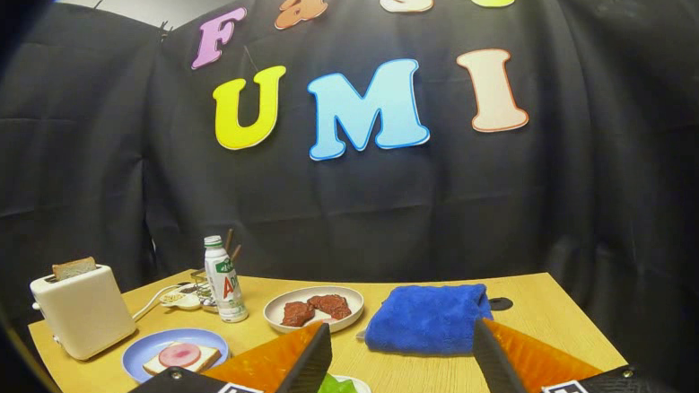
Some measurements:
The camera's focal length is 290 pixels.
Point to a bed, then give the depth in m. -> I don't see any bed in this image.
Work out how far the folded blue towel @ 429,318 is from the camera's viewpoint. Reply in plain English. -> The z-distance from the camera to the folded blue towel @ 429,318 is 0.380 m.
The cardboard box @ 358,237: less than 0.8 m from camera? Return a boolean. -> I can't spot any cardboard box.
